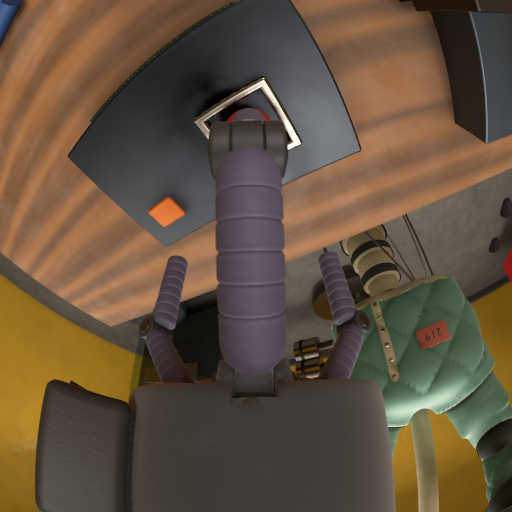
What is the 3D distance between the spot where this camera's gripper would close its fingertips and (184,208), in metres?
0.07

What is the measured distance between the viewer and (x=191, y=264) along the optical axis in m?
0.31

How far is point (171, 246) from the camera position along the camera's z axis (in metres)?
0.28

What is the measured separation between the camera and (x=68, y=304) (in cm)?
198.0

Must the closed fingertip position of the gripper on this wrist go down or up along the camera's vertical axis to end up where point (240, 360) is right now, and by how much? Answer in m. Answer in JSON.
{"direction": "down", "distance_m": 0.037}

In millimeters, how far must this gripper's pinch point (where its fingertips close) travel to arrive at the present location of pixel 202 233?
147

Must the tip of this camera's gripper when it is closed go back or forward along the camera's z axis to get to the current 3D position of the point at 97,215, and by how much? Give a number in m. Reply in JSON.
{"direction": "forward", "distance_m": 0.104}

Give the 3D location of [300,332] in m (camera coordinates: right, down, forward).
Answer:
(0.477, 0.820, 2.405)

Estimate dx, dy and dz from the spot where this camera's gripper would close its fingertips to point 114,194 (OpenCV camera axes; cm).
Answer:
(-10.8, -3.0, 2.5)

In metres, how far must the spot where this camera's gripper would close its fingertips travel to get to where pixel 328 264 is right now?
0.05

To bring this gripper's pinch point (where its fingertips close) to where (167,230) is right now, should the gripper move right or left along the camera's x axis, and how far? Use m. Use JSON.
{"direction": "left", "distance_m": 0.072}

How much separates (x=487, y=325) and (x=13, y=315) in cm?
583.9

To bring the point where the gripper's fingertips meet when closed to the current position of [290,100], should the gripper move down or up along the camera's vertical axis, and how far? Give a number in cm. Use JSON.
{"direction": "up", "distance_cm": 7.2}

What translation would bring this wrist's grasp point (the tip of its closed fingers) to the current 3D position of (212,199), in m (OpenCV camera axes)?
(-0.029, -0.023, 0.036)

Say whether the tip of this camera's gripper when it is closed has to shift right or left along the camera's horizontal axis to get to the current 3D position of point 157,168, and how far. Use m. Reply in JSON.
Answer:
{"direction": "left", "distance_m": 0.065}

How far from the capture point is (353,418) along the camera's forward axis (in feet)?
0.12

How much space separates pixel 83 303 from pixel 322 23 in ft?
1.86

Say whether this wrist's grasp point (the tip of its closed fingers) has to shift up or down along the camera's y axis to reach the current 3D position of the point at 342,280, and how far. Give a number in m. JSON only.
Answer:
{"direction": "down", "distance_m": 0.032}

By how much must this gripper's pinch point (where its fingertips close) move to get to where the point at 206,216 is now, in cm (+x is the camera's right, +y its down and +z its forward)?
(-3.6, -1.3, 4.7)

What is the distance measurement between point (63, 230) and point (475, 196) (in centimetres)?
198.4
